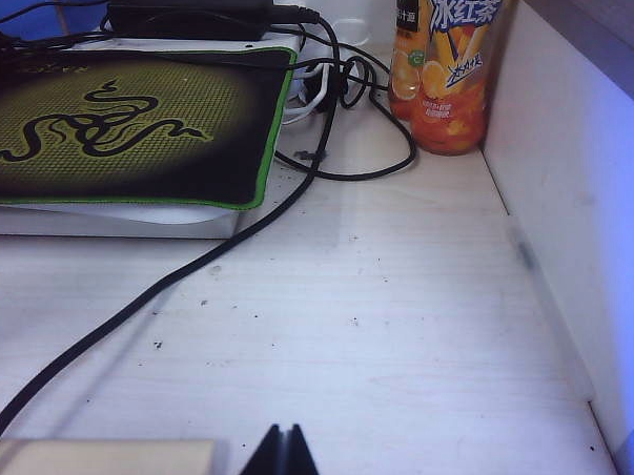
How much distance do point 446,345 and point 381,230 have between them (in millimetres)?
108

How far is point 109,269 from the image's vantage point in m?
0.32

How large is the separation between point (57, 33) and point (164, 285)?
0.32 meters

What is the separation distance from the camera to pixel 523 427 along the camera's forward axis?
0.760 feet

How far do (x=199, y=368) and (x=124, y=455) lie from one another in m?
0.06

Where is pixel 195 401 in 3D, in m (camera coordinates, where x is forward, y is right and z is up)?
(0.246, -0.062, -0.084)

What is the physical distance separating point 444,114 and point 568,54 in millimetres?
134

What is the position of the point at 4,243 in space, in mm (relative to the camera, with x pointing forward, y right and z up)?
(345, -221, -4)

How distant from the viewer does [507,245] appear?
33.6 centimetres

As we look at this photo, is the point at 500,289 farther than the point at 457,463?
Yes

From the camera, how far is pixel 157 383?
0.26 m

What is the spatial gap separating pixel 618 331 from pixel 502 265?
3.99 inches

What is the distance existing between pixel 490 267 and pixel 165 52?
35.1 centimetres

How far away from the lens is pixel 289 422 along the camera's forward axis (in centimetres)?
23.6

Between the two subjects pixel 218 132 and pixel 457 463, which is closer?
pixel 457 463

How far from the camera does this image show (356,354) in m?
0.27

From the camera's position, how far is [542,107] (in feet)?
1.04

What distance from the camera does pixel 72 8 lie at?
18.78 inches

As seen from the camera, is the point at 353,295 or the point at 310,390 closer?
the point at 310,390

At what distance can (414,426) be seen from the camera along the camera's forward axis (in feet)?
0.77

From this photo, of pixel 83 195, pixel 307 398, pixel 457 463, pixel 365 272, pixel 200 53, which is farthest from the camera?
pixel 200 53

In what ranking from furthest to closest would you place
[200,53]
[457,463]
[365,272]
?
[200,53] → [365,272] → [457,463]

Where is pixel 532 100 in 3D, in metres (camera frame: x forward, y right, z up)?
(0.333, 0.151, 0.096)
